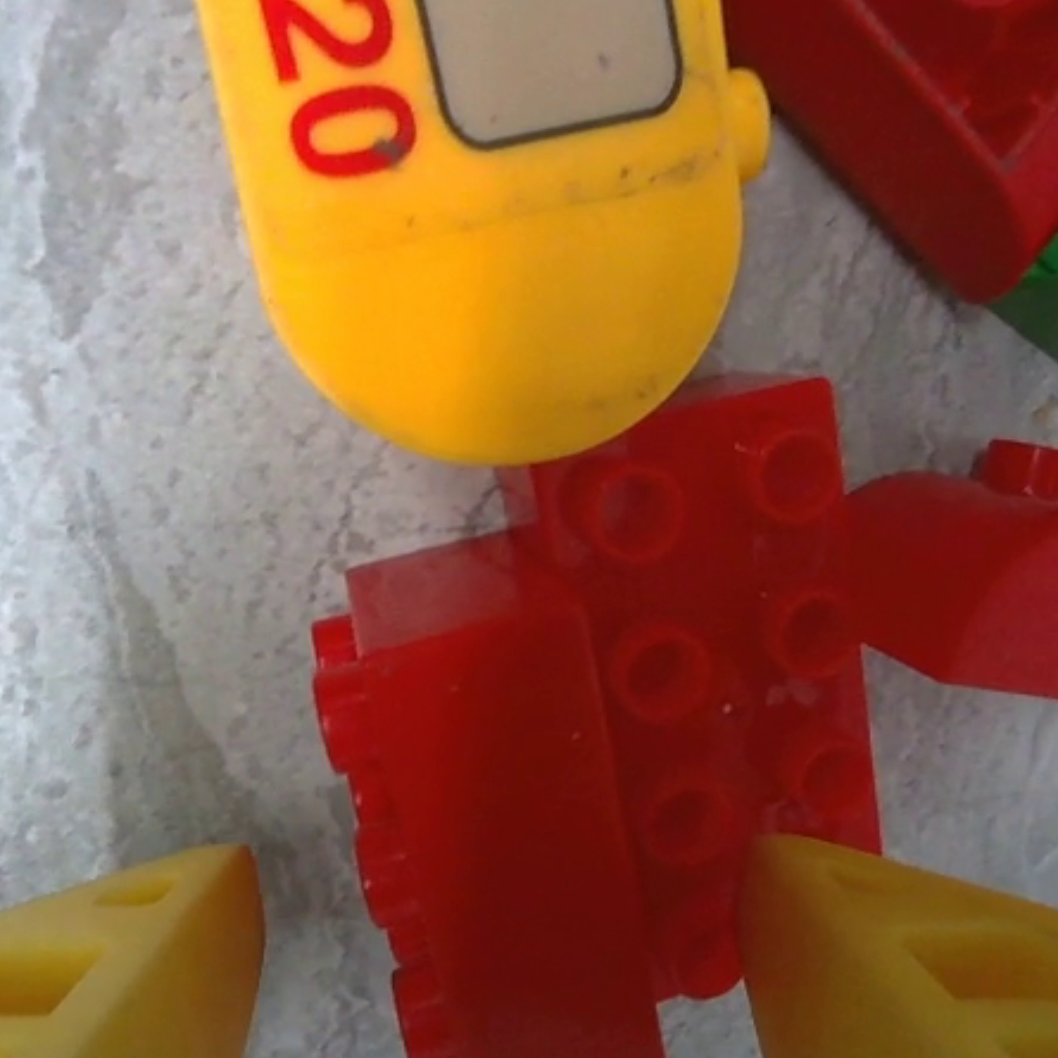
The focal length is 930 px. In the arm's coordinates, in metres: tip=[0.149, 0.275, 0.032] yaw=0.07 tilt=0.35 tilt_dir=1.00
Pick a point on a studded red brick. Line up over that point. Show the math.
Studded red brick: at (702, 723)
Spot straight below the gripper: (501, 884)
Offset right in the picture ≈ 0.020 m
Offset up in the picture ≈ 0.016 m
Picture right, in the arm's axes = (cos(yaw), sin(yaw)) = (cos(0.07), sin(0.07)) = (0.998, 0.070)
Picture up, in the arm's axes = (-sin(yaw), cos(yaw)) = (-0.070, 0.998)
Move = offset right × picture right + offset up × picture up = 0.020 × (0.998, 0.070) + 0.016 × (-0.070, 0.998) = (0.019, 0.017) m
Goal = tip + move = (0.149, 0.275) + (0.019, 0.017) = (0.168, 0.292) m
Length of the move = √(0.019² + 0.017²) = 0.025 m
Lined up to begin with (within 0.02 m)? 0.025 ≥ 0.02, so no
